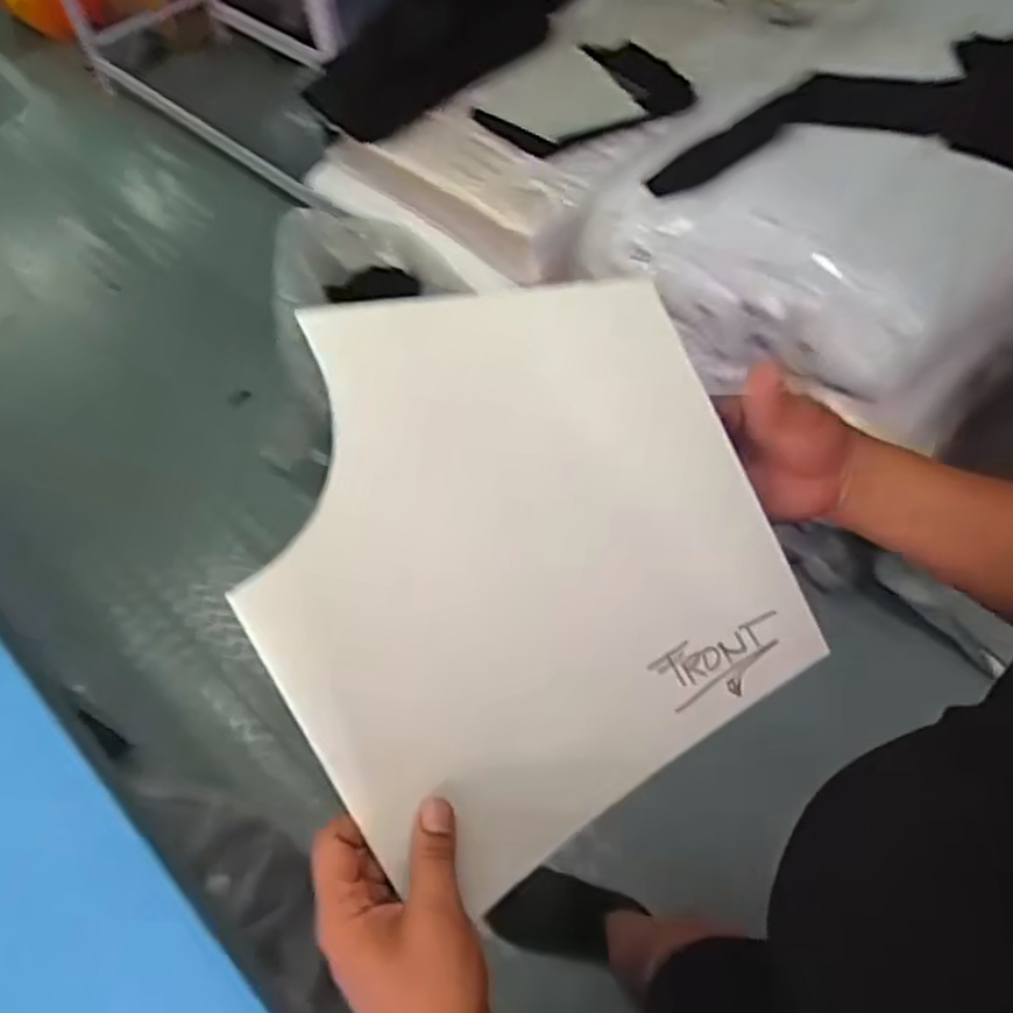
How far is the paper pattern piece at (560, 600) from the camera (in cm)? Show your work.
Opposite edges: (300, 311), (589, 825)
Real size ≈ 33.7 cm
Size in pixels = √((589 - 300)² + (825 - 311)²) = 590 px
Focal length ≈ 800 px
Depth = focal length · real size / size in pixels = 800 · 33.7 / 590 = 45.7 cm
